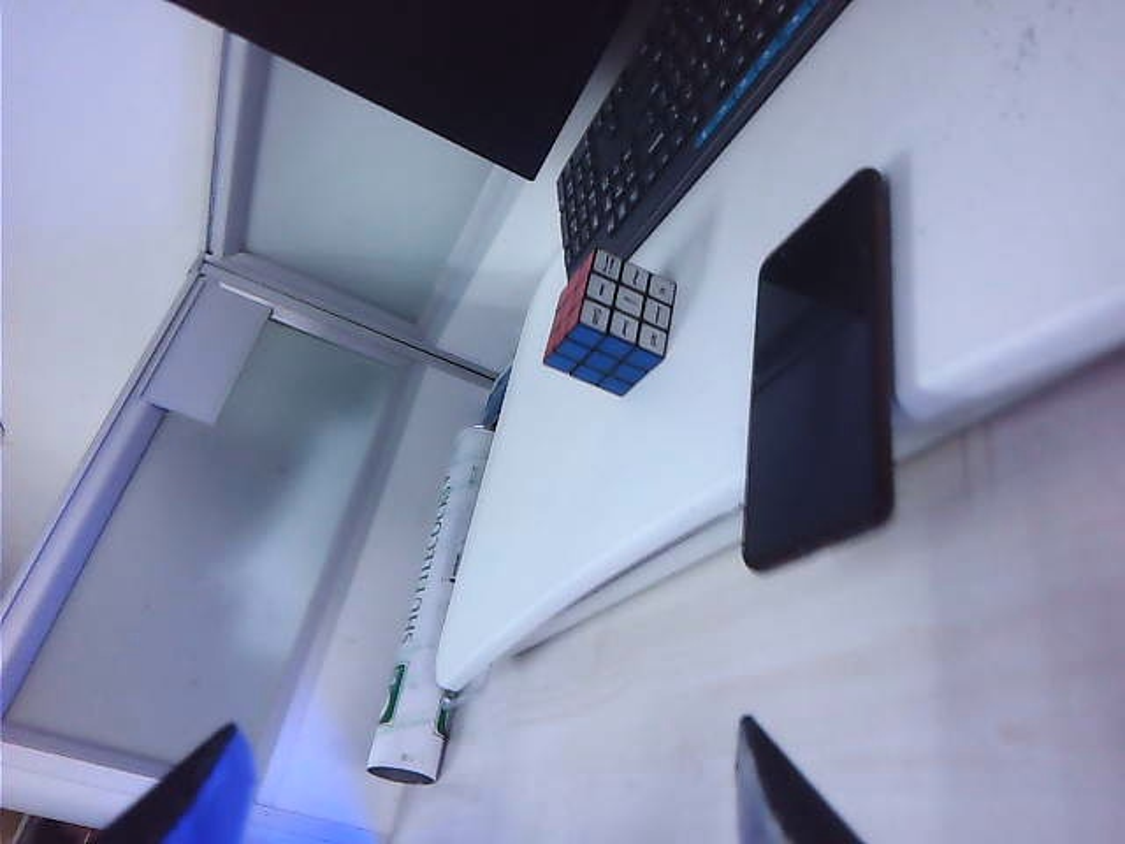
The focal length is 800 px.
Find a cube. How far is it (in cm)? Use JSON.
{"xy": [607, 341], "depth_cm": 46.6}
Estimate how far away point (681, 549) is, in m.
0.439
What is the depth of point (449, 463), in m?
1.046
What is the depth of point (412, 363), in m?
1.090
